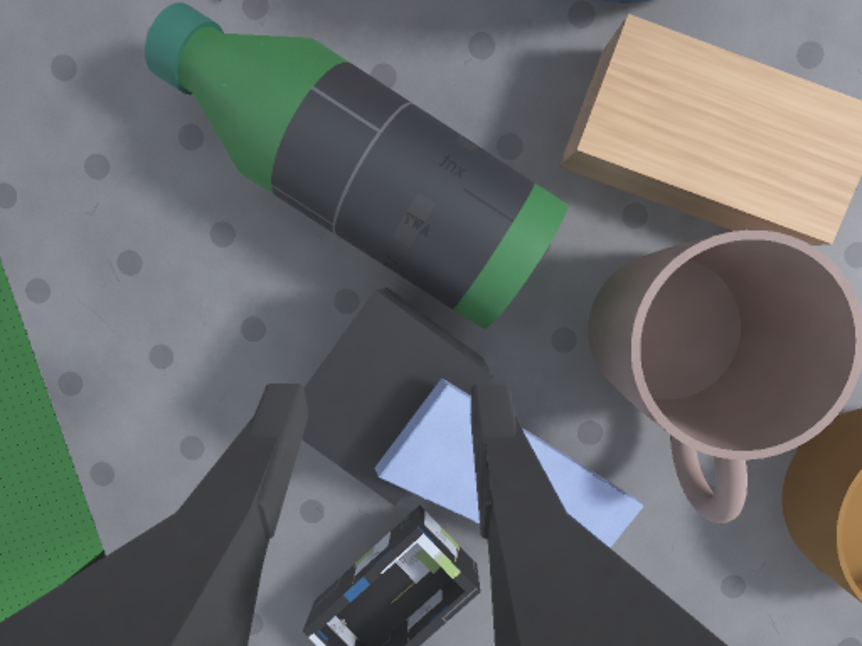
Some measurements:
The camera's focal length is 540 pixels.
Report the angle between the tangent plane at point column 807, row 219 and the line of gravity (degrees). 90
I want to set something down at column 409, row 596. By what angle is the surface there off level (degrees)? 0
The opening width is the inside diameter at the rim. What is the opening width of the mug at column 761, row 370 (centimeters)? 7
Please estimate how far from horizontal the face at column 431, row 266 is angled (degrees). 43
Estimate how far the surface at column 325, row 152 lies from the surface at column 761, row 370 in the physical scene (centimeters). 19
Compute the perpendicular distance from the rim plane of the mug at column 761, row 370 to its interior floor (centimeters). 6
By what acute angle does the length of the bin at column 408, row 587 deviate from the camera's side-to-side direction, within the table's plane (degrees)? 43
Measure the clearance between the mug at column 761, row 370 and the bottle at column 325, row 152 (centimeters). 3
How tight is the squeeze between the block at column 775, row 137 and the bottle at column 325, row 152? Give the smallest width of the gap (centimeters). 2
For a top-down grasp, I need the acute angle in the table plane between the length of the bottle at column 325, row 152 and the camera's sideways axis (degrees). 33
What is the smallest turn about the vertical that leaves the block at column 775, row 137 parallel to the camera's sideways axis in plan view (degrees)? 20
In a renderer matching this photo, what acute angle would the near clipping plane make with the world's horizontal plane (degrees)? 5
